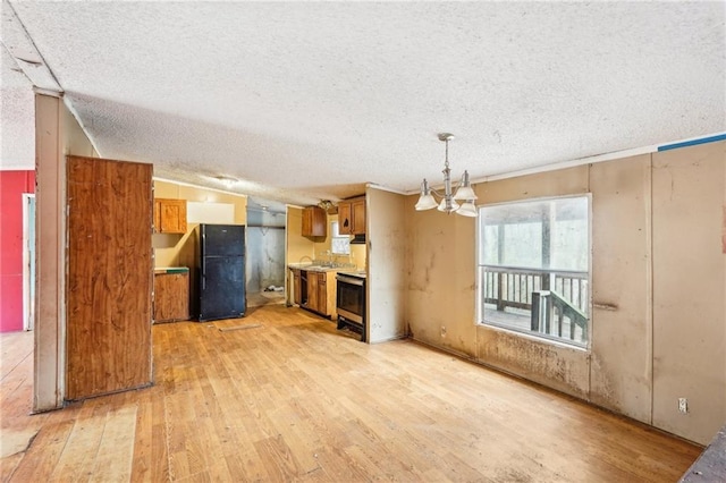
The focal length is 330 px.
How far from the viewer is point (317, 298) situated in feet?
20.7

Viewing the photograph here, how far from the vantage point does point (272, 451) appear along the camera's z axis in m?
2.19

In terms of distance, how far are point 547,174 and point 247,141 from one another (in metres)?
2.96

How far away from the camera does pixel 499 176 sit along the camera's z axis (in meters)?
3.68

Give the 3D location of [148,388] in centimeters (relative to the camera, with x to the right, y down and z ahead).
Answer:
(-202, 138, 311)

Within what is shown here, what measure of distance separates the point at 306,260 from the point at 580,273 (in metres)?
5.71

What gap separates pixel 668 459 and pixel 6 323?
779 cm

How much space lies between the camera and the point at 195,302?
20.4ft

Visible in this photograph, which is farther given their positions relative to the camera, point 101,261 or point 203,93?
point 101,261

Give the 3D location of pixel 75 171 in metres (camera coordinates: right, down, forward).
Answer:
(-2.41, -0.58, 2.78)

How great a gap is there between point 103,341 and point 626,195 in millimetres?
4586

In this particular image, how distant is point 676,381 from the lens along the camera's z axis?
2.41m

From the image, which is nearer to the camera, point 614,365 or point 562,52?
point 562,52

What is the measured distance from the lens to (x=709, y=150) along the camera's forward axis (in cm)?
228

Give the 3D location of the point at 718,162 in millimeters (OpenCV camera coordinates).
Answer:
(2407, -534, 2242)

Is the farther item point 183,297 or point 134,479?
point 183,297

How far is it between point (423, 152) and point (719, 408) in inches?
111

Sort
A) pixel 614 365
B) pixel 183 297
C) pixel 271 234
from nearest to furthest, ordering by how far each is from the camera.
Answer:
pixel 614 365, pixel 183 297, pixel 271 234

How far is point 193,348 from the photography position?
14.3ft

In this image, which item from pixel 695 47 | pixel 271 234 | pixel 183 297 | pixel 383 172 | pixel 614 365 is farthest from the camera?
pixel 271 234

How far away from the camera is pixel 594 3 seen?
1182 millimetres

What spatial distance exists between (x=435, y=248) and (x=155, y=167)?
4.36 m

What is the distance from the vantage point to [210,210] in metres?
6.56
